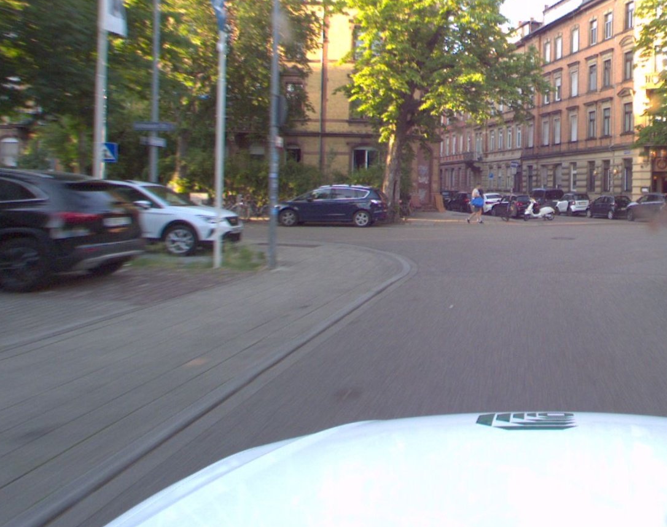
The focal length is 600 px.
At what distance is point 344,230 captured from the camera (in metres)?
22.6

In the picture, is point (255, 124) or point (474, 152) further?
point (474, 152)

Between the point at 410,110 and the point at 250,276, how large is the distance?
16756 mm

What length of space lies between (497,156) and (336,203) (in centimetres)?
3773

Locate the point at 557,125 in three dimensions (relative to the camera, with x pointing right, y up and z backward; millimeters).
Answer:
(17991, 10921, -45091)

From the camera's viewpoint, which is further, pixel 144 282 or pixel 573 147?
pixel 573 147

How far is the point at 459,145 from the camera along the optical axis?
6918 centimetres

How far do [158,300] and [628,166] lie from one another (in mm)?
34586

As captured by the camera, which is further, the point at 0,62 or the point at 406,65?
the point at 406,65

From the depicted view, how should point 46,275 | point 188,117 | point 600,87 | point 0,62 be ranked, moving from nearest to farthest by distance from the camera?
point 46,275 → point 0,62 → point 188,117 → point 600,87

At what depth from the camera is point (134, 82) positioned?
57.6ft

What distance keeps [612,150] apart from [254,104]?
76.4 ft

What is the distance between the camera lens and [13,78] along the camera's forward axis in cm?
1505

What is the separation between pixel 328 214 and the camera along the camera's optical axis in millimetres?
24670

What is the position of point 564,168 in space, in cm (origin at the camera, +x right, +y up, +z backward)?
(1797, 720, -4394)

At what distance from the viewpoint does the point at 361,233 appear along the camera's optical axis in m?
20.7

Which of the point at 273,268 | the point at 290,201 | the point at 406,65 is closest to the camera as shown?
the point at 273,268

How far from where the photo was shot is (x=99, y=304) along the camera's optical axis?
339 inches

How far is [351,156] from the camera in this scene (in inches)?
1433

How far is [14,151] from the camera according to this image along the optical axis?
41.1 metres

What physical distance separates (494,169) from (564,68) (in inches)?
652

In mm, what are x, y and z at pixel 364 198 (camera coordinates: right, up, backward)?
(1346, 2579, -24310)

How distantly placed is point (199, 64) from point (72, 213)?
63.2 feet
